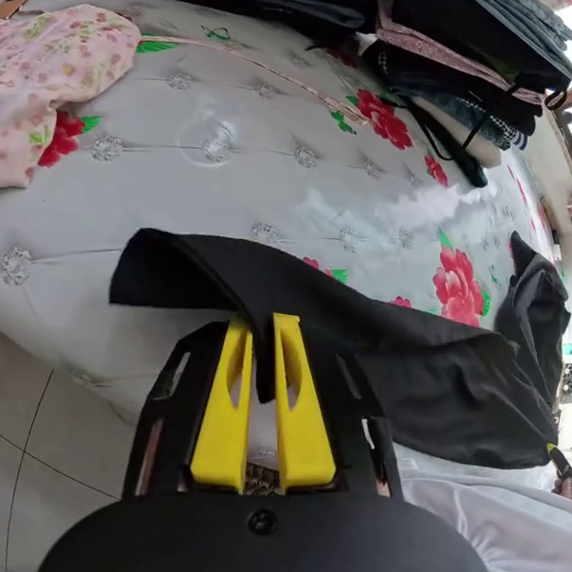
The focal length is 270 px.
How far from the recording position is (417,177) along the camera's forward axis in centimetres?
56.1

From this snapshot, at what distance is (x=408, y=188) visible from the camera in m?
0.529

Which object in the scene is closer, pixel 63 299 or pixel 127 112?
pixel 63 299

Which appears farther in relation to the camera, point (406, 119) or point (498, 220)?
point (498, 220)

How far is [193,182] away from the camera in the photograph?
314 mm

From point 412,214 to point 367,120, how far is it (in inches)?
8.98

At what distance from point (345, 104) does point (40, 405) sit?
1.527 metres

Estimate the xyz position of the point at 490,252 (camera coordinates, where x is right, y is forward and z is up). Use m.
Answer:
(0.650, 0.712, 0.122)

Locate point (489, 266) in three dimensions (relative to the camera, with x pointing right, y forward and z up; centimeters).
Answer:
(62.2, 68.7, 7.6)

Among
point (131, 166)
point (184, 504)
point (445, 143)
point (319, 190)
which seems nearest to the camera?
point (184, 504)

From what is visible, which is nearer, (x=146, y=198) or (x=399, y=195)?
(x=146, y=198)

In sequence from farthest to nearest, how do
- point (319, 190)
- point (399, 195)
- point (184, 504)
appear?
1. point (399, 195)
2. point (319, 190)
3. point (184, 504)

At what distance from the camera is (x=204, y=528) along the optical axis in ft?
0.126

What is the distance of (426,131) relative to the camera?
64.9 centimetres

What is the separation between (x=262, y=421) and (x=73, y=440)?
1146mm

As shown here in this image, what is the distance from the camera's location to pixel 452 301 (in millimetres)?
527

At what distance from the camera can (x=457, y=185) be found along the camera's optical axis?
2.220 feet

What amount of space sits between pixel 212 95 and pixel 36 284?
0.359 metres

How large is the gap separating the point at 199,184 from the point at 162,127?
0.105 meters

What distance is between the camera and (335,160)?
43.7cm

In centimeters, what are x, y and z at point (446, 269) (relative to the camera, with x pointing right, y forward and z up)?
(35.5, 53.8, 4.3)

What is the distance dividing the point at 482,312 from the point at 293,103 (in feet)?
2.170

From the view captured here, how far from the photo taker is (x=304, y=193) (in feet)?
1.280
